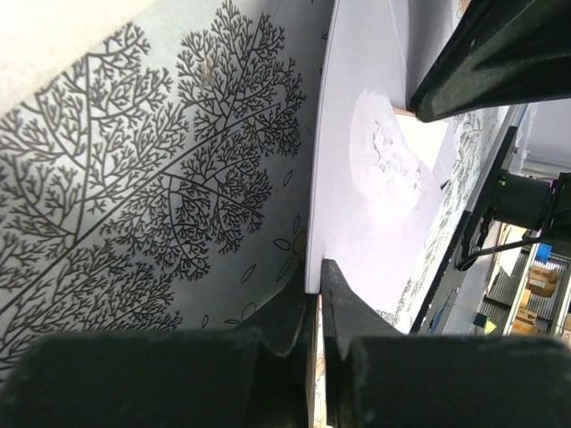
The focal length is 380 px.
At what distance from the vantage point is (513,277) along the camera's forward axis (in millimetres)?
3727

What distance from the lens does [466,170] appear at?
0.343 metres

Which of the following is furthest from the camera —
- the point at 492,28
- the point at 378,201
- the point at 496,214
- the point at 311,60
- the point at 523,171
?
the point at 523,171

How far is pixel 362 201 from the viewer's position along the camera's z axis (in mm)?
168

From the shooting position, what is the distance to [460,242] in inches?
16.31

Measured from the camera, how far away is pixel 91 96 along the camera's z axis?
0.236 ft

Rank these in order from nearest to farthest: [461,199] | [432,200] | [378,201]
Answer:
[378,201]
[432,200]
[461,199]

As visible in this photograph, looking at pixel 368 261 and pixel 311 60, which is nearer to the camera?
pixel 311 60

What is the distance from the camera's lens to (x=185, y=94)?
0.087m

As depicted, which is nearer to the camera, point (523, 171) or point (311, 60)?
point (311, 60)

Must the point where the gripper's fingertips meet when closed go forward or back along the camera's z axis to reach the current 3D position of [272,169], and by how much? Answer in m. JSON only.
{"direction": "back", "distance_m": 0.031}

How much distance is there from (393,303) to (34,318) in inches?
9.01

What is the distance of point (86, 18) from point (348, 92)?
8.8cm

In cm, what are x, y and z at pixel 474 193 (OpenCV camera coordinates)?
(21.0, -2.3, 40.8)

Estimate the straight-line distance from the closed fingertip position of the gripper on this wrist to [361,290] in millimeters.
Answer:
63

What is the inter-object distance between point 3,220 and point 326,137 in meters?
0.091

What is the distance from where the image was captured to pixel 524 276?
3.609 meters

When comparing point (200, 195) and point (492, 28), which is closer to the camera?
point (200, 195)

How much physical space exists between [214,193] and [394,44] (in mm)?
104

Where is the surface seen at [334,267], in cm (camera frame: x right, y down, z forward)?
(1.6, 1.8, 12.7)

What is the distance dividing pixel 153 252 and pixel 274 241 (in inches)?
1.81

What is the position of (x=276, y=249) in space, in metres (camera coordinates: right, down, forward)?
(-0.003, 0.012, 0.131)

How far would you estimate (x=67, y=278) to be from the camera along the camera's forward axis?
0.078 meters

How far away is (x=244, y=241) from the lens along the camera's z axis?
11.7 cm

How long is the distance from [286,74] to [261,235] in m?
0.049

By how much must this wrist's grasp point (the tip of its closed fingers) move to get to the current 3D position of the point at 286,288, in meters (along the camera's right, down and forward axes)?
(-0.013, 0.000, -0.041)

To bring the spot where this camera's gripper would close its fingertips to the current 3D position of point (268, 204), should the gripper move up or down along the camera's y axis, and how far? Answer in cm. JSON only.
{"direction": "up", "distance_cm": 2.3}
